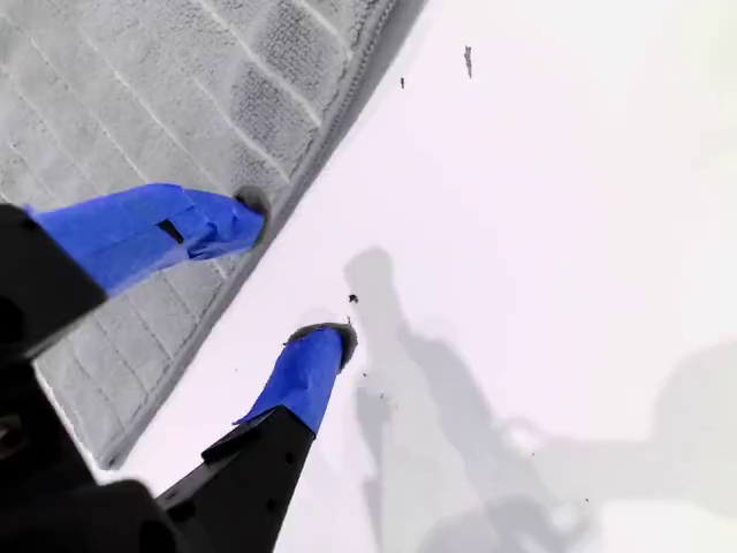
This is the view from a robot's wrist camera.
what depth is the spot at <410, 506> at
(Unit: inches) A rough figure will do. ~7 in.
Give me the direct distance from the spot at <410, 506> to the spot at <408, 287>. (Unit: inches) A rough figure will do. ~3 in.
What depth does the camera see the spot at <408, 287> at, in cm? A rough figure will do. ~17 cm.
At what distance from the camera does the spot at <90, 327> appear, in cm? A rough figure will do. ~23 cm.
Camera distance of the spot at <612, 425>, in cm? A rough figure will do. ~15 cm.
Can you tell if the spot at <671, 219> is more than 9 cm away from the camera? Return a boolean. True
